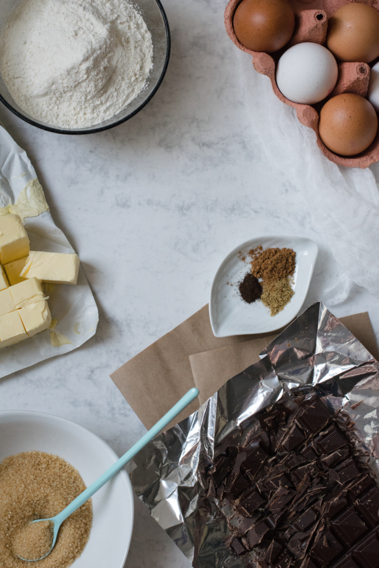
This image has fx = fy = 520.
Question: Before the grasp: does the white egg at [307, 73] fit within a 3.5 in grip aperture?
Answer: yes

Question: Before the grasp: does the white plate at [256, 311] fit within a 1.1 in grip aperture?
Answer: no

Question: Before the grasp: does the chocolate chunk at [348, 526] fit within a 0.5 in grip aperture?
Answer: no

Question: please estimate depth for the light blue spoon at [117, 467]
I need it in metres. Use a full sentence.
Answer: Looking through the camera, the light blue spoon at [117, 467] is about 0.366 m away.

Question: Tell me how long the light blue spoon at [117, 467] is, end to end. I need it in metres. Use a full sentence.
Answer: At its longest, the light blue spoon at [117, 467] measures roughly 0.171 m.

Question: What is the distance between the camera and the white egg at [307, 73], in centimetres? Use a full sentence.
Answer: From where the picture was taken, the white egg at [307, 73] is about 36.7 cm away.

